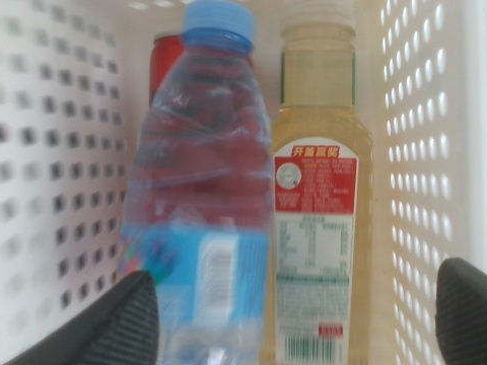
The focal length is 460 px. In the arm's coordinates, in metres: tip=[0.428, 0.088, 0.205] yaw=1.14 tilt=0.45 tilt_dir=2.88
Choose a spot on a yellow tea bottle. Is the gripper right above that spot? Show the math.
Yellow tea bottle: at (319, 203)
Spot straight below the gripper: (317, 253)
Offset right in the picture ≈ 0.002 m
Offset up in the picture ≈ 0.025 m
Picture right, in the arm's axes = (cos(yaw), sin(yaw)) = (cos(1.14), sin(1.14)) = (0.418, 0.909)
Picture up, in the arm's axes = (-sin(yaw), cos(yaw)) = (-0.909, 0.418)
Move = offset right × picture right + offset up × picture up = 0.002 × (0.418, 0.909) + 0.025 × (-0.909, 0.418) = (-0.022, 0.012) m
Target = tip + move = (0.428, 0.088) + (-0.022, 0.012) = (0.406, 0.100) m
Length of the move = √((-0.022)² + 0.012²) = 0.025 m
Lined up (within 0.02 m)? 0.025 ≥ 0.02, so no
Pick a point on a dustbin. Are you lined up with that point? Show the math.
Dustbin: at (423, 152)
Spot straight below the gripper: (317, 253)
Offset right in the picture ≈ 0.053 m
Offset up in the picture ≈ 0.046 m
Picture right, in the arm's axes = (cos(yaw), sin(yaw)) = (cos(1.14), sin(1.14)) = (0.418, 0.909)
Picture up, in the arm's axes = (-sin(yaw), cos(yaw)) = (-0.909, 0.418)
Move = offset right × picture right + offset up × picture up = 0.053 × (0.418, 0.909) + 0.046 × (-0.909, 0.418) = (-0.020, 0.067) m
Target = tip + move = (0.428, 0.088) + (-0.020, 0.067) = (0.408, 0.155) m
Length of the move = √((-0.020)² + 0.067²) = 0.070 m
Lined up (within 0.02 m)? 0.070 ≥ 0.02, so no
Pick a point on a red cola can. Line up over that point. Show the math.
Red cola can: at (169, 61)
Spot straight below the gripper: (317, 253)
Offset right in the picture ≈ -0.066 m
Offset up in the picture ≈ 0.096 m
Picture right, in the arm's axes = (cos(yaw), sin(yaw)) = (cos(1.14), sin(1.14)) = (0.418, 0.909)
Picture up, in the arm's axes = (-sin(yaw), cos(yaw)) = (-0.909, 0.418)
Move = offset right × picture right + offset up × picture up = -0.066 × (0.418, 0.909) + 0.096 × (-0.909, 0.418) = (-0.115, -0.020) m
Target = tip + move = (0.428, 0.088) + (-0.115, -0.020) = (0.313, 0.068) m
Length of the move = √((-0.115)² + (-0.020)²) = 0.117 m
Lined up before moving (within 0.02 m)? 0.117 ≥ 0.02, so no
